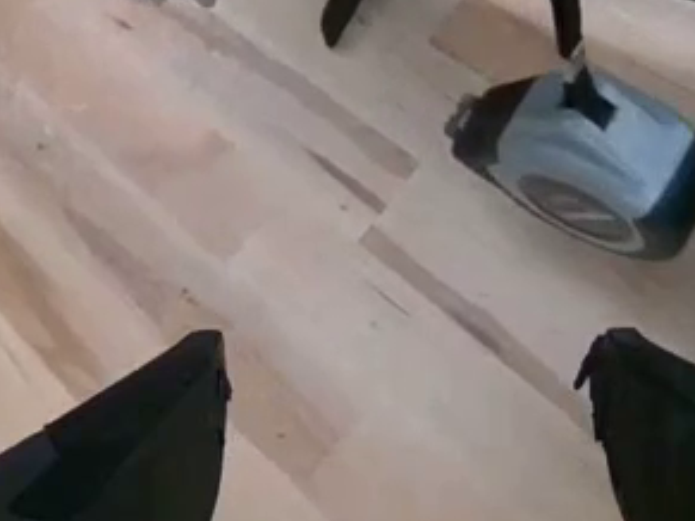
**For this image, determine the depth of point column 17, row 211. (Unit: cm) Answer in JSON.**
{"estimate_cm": 39}

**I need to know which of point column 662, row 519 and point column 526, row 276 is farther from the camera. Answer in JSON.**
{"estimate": "point column 526, row 276"}

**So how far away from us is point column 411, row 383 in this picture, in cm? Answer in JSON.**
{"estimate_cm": 31}

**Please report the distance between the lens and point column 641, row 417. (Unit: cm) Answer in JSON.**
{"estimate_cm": 9}

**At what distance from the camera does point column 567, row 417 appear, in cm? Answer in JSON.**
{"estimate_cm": 29}

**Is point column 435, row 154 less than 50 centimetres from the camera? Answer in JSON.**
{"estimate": true}

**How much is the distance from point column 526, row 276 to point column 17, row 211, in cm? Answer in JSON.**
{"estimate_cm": 25}

